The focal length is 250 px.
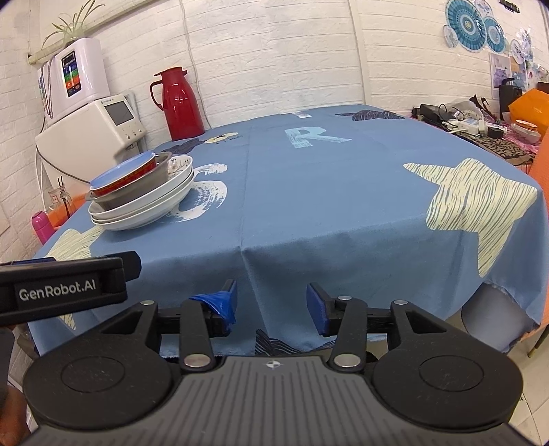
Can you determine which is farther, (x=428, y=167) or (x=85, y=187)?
(x=85, y=187)

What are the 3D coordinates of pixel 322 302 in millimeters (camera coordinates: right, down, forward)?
(20, 33, 103)

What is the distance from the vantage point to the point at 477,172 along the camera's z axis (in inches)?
11.12

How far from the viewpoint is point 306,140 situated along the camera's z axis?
52.3 centimetres

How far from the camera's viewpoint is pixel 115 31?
712 mm

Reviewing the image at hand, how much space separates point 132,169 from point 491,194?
0.441m

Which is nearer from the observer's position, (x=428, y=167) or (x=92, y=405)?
(x=92, y=405)

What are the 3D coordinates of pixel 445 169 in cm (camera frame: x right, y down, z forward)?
(24.7, -7.8, 30.4)

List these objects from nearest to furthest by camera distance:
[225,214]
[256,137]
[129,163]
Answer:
1. [225,214]
2. [129,163]
3. [256,137]

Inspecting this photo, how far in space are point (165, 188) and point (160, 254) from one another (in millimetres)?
90

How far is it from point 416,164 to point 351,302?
0.320 m

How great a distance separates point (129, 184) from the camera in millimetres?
270

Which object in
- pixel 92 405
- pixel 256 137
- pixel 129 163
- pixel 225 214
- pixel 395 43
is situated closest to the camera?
pixel 92 405

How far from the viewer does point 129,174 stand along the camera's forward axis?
0.276 meters

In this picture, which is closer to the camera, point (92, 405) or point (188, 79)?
point (92, 405)

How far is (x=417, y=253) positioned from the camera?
23.3 cm

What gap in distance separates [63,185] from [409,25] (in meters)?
1.580

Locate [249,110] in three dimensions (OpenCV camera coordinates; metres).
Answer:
(-0.099, -0.461, 0.975)

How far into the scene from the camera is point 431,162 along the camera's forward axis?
13.03 inches

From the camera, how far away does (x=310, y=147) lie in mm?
473

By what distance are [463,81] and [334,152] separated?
1.139 metres

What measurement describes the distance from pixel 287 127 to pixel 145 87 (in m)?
0.691

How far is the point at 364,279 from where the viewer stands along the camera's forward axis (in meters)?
0.243
